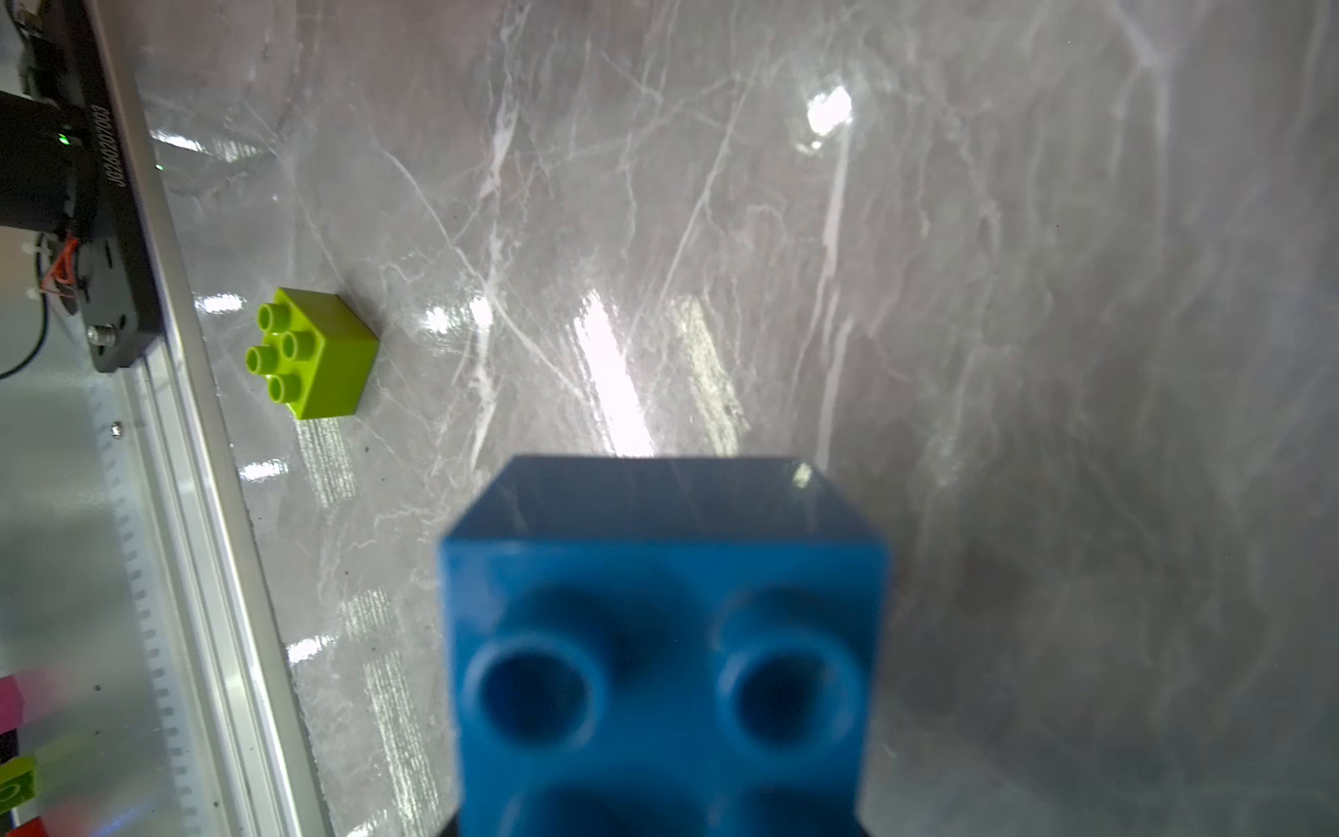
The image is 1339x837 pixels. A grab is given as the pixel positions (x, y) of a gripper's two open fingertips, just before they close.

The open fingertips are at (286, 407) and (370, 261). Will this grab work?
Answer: Yes

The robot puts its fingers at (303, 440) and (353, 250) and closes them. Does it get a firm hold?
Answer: Yes

